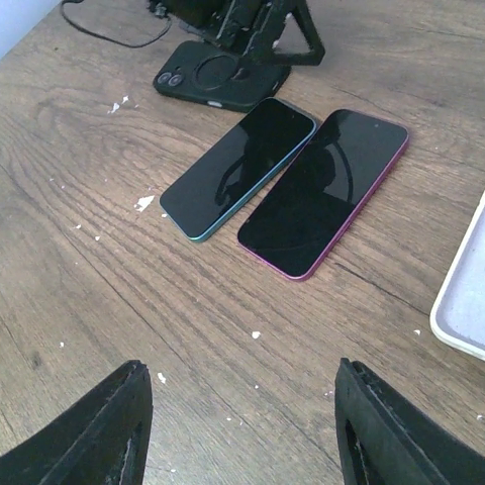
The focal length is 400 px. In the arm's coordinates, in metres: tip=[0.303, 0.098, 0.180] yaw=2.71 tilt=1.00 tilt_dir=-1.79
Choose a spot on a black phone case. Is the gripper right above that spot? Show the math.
Black phone case: pixel (202, 75)
Spot straight below the gripper: (334, 435)
Offset right in the image ~ -0.096 m
Offset up in the image ~ 0.348 m
Image right, in the arm's axes = (cos(yaw), sin(yaw)) = (cos(2.71), sin(2.71)) = (-0.908, 0.418)
Image up, in the arm's axes = (-sin(yaw), cos(yaw)) = (-0.418, -0.908)
Move = offset right * image right + offset up * image up = -0.096 * (-0.908, 0.418) + 0.348 * (-0.418, -0.908) = (-0.058, -0.356) m
Target = tip + move = (0.303, 0.098) + (-0.058, -0.356) = (0.245, -0.258) m
Distance to move = sqrt((-0.058)**2 + (-0.356)**2) = 0.361 m
Lined up (within 0.02 m)? 0.361 >= 0.02, so no
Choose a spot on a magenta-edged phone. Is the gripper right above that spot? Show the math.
Magenta-edged phone: pixel (294, 227)
Spot straight below the gripper: (334, 435)
Offset right in the image ~ -0.012 m
Offset up in the image ~ 0.142 m
Image right, in the arm's axes = (cos(yaw), sin(yaw)) = (cos(2.71), sin(2.71)) = (-0.908, 0.418)
Image up, in the arm's axes = (-sin(yaw), cos(yaw)) = (-0.418, -0.908)
Move = offset right * image right + offset up * image up = -0.012 * (-0.908, 0.418) + 0.142 * (-0.418, -0.908) = (-0.048, -0.134) m
Target = tip + move = (0.303, 0.098) + (-0.048, -0.134) = (0.255, -0.036) m
Distance to move = sqrt((-0.048)**2 + (-0.134)**2) = 0.142 m
Lined up (within 0.02 m)? 0.142 >= 0.02, so no
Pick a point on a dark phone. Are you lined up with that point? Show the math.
Dark phone: pixel (270, 135)
Spot straight below the gripper: (334, 435)
Offset right in the image ~ -0.027 m
Offset up in the image ~ 0.238 m
Image right, in the arm's axes = (cos(yaw), sin(yaw)) = (cos(2.71), sin(2.71)) = (-0.908, 0.418)
Image up, in the arm's axes = (-sin(yaw), cos(yaw)) = (-0.418, -0.908)
Move = offset right * image right + offset up * image up = -0.027 * (-0.908, 0.418) + 0.238 * (-0.418, -0.908) = (-0.075, -0.227) m
Target = tip + move = (0.303, 0.098) + (-0.075, -0.227) = (0.228, -0.129) m
Distance to move = sqrt((-0.075)**2 + (-0.227)**2) = 0.239 m
Lined up (within 0.02 m)? 0.239 >= 0.02, so no
